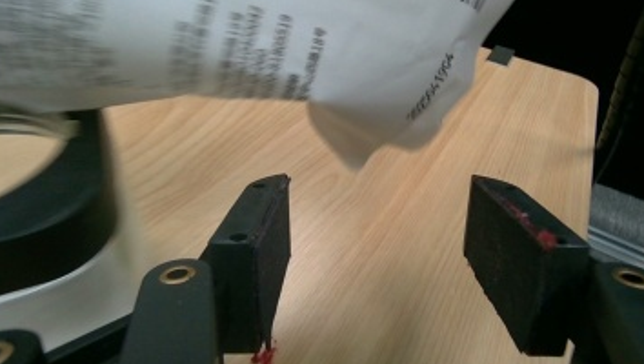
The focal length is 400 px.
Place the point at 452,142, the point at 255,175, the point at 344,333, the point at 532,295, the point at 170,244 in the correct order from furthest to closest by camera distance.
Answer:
the point at 452,142 → the point at 255,175 → the point at 170,244 → the point at 344,333 → the point at 532,295

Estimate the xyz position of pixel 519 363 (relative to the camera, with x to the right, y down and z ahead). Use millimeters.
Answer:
(76, 70, 148)

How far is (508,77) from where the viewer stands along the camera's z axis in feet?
1.160

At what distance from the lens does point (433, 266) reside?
0.593ft

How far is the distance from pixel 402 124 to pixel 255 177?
0.426ft

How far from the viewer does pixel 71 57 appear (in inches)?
3.08

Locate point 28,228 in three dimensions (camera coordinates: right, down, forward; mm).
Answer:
(-55, 9, 76)

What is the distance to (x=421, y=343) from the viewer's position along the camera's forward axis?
0.152 meters

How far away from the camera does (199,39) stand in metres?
0.079

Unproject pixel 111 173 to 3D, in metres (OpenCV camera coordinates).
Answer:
(-0.049, -0.002, 0.094)

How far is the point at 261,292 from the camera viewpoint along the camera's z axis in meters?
0.075

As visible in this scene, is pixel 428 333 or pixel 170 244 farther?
pixel 170 244

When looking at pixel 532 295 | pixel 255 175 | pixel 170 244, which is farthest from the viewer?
pixel 255 175

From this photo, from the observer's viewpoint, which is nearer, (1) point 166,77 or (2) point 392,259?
(1) point 166,77

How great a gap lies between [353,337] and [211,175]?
0.380 feet

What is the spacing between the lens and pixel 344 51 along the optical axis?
0.278 feet

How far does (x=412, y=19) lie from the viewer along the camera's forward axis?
85mm

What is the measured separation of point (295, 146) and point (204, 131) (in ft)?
0.186

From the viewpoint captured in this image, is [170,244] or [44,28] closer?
[44,28]

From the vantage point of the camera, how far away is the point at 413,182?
0.744 ft

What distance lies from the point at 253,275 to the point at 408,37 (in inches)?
2.36

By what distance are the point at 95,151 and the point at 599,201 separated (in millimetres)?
1249

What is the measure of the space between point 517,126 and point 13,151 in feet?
1.047
